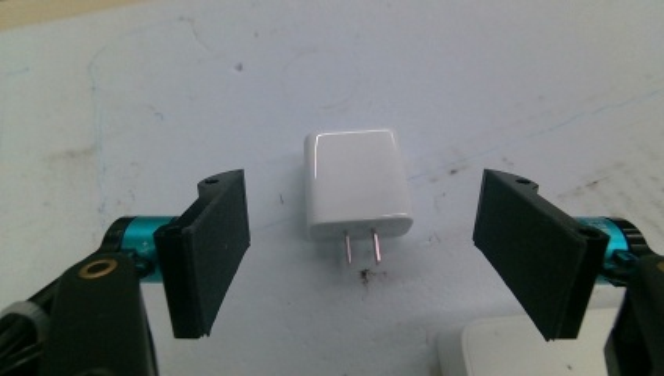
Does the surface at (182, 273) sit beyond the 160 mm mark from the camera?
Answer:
Nope
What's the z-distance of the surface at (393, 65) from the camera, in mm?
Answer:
222
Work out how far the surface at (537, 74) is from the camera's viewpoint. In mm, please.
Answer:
217
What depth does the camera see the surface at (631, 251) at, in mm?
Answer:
74
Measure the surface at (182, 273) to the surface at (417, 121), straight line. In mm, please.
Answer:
165
